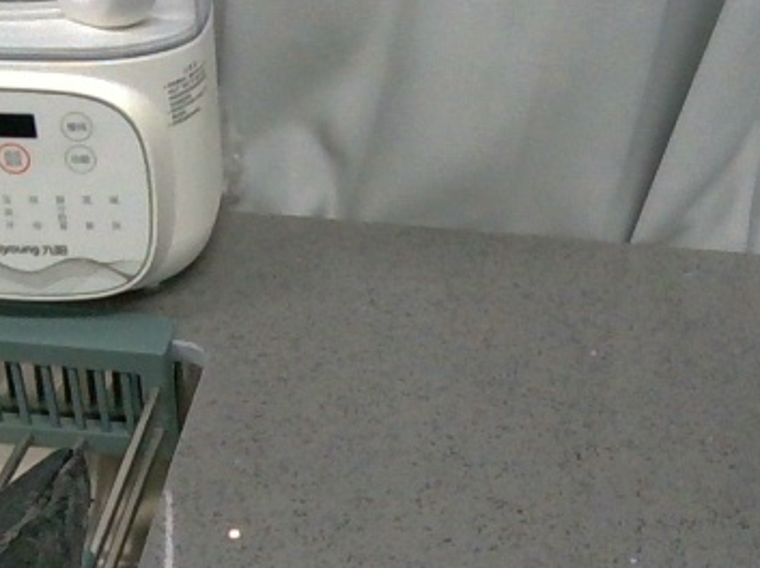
* **gap fingertips the white blender at (x=46, y=117):** 41.9 cm
